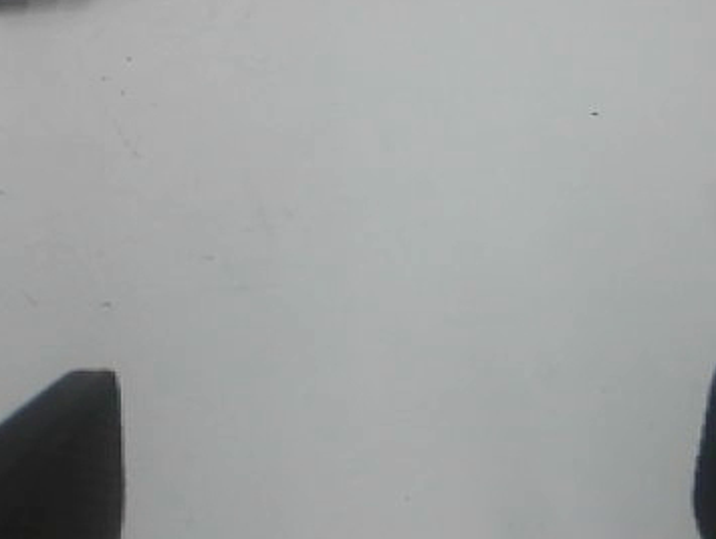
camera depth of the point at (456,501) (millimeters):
364
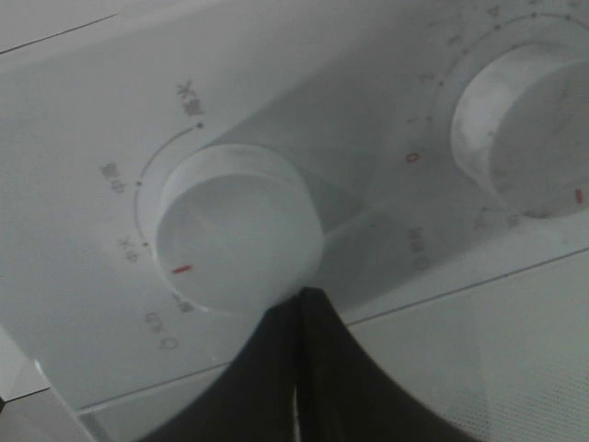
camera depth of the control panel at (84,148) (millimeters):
102
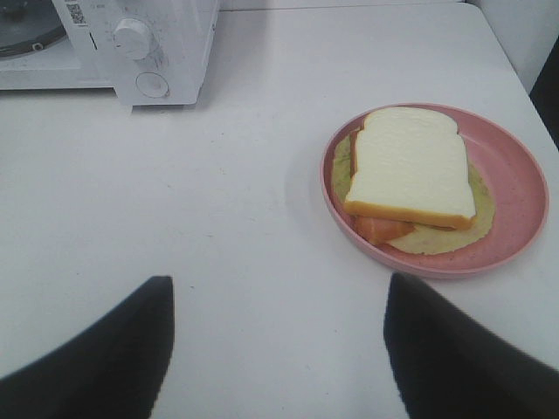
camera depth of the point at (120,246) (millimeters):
416
